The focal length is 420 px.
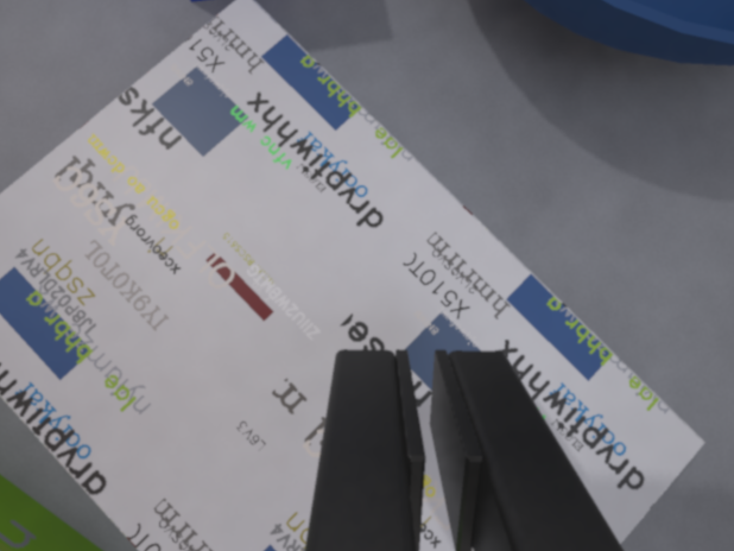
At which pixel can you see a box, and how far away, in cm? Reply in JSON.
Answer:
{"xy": [247, 296], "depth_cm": 11.0}

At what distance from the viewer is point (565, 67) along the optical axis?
0.472ft

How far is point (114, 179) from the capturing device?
0.112m

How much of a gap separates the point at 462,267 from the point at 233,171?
0.067m

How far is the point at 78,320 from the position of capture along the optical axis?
4.23 inches

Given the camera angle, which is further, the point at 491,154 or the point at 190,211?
the point at 491,154

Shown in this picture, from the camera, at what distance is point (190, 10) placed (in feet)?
0.465

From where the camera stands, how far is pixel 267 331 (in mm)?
109

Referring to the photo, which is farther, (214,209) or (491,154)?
(491,154)

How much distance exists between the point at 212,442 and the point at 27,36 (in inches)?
5.68

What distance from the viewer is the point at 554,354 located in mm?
110

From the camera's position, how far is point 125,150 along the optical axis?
0.372 feet

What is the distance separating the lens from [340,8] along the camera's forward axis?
14.4 cm

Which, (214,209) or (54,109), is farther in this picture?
(54,109)

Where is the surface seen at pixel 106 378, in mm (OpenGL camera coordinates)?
(-65, -26, -106)

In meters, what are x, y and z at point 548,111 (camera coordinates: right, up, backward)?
(0.062, 0.056, -0.142)

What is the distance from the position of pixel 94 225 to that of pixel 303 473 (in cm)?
8.4

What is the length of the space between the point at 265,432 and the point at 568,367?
8.0 cm
